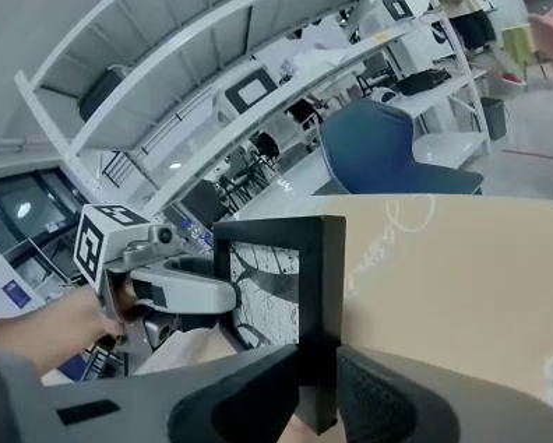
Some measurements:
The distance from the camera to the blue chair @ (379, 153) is 0.813 m.
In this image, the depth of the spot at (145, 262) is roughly 0.201 m.
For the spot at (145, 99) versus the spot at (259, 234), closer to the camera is the spot at (259, 234).
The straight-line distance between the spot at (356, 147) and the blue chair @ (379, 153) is 0.105 m.
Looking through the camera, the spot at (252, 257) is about 0.155 m away.
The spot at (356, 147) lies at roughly 0.810 m from the camera.
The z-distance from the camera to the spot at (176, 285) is 0.167 m.
